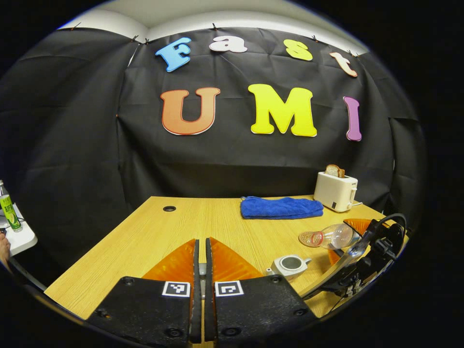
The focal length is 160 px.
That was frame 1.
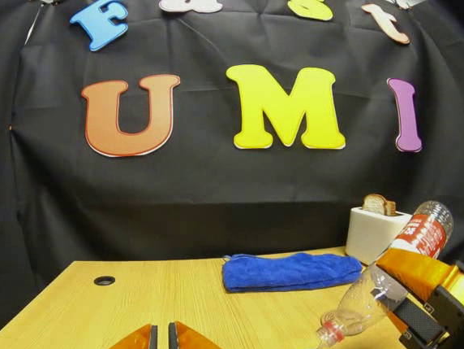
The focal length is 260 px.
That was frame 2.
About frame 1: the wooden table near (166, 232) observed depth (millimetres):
381
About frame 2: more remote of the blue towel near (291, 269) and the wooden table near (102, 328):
blue towel
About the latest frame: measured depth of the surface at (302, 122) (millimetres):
725
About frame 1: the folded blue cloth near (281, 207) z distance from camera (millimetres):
554
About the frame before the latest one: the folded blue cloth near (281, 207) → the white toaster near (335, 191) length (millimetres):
267
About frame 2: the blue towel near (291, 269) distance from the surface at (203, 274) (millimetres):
212
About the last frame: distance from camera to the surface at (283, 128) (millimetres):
722
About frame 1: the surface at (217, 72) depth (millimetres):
648
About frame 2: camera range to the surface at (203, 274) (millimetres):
575
